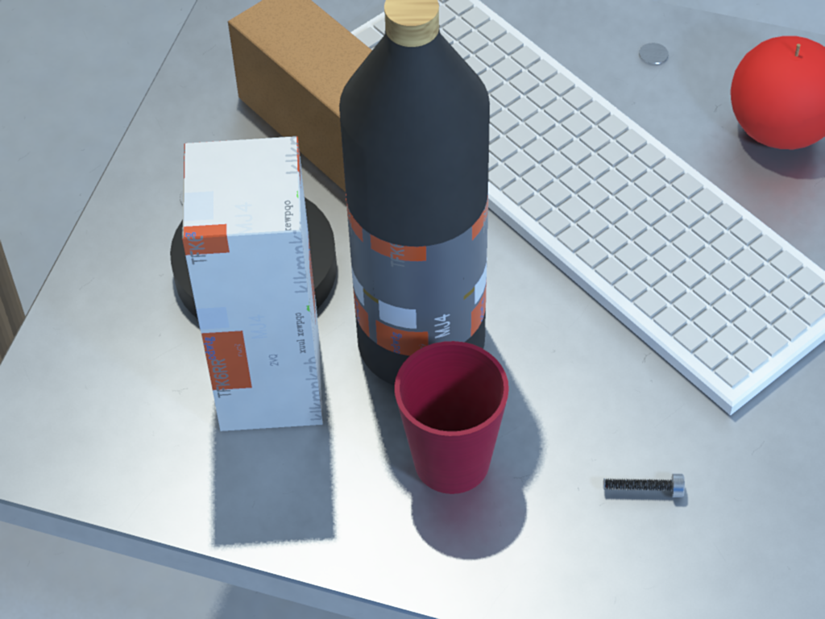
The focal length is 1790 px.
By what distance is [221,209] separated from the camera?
3.402 feet

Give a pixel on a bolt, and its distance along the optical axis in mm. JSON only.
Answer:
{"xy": [649, 484], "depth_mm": 1147}

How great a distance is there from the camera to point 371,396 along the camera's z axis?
1204mm

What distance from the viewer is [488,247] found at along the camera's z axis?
1277 millimetres

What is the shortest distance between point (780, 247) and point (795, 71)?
0.127 meters

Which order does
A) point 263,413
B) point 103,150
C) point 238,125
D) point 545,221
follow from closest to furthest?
point 263,413, point 545,221, point 238,125, point 103,150

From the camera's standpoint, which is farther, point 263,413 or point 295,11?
point 295,11

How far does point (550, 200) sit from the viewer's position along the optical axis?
1.280 metres

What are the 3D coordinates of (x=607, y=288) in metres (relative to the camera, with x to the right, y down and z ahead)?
(0.135, -0.015, 1.236)

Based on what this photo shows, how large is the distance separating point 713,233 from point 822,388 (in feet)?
0.449

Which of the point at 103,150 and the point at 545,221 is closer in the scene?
the point at 545,221

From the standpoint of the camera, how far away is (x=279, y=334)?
1106 mm

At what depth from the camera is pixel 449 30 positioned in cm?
138.3

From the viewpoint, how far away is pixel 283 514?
1151 millimetres

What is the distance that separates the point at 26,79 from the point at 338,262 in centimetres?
130.2

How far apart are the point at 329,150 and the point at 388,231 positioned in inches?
9.03

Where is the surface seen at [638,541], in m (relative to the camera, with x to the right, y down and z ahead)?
(0.143, 0.146, 1.135)

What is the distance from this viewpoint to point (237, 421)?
1.181m

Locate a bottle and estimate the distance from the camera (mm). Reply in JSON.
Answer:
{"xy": [416, 191], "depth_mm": 1040}
